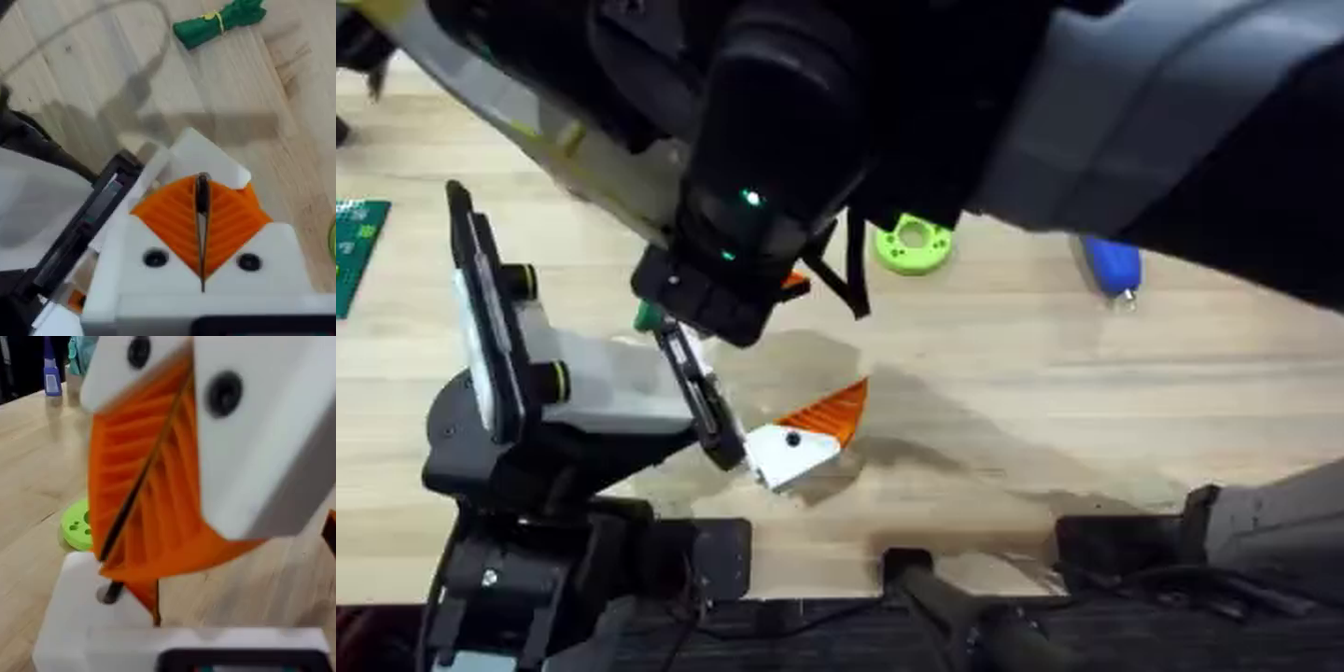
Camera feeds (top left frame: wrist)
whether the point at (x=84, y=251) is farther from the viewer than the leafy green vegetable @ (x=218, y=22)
no
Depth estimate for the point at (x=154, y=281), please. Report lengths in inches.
4 in
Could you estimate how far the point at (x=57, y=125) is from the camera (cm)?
39 cm
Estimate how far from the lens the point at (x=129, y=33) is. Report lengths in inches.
15 in
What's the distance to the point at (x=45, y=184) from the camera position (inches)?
7 in
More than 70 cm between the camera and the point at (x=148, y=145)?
no
